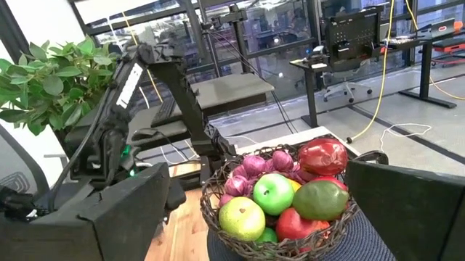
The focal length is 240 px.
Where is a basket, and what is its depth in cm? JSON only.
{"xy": [322, 240], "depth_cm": 34.7}
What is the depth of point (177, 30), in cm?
337.0
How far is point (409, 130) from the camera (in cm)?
229.1
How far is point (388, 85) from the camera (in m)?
3.47
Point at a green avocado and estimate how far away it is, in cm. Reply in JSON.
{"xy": [320, 196], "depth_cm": 35.2}
